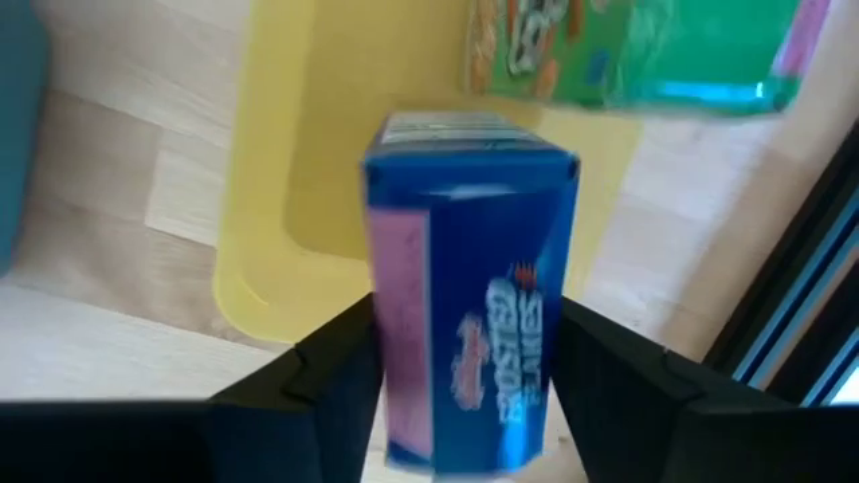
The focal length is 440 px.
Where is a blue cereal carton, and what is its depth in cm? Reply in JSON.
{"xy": [473, 185], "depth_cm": 7.5}
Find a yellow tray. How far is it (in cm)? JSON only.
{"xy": [353, 61], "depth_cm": 18.7}
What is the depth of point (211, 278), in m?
0.211
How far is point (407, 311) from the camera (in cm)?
8.4
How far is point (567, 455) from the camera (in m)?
0.274
